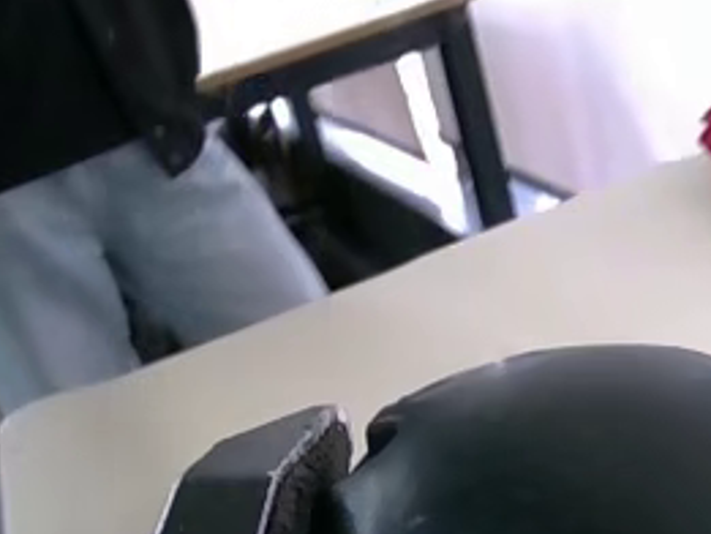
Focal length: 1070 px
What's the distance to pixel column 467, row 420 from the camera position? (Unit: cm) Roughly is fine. Around 8cm
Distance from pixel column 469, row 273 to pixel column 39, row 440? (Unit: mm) Around 342mm
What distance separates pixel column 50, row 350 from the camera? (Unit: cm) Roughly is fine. Around 118cm
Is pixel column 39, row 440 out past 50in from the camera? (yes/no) No
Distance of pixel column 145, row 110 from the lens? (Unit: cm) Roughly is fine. Around 112cm
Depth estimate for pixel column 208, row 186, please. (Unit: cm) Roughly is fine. Around 121cm
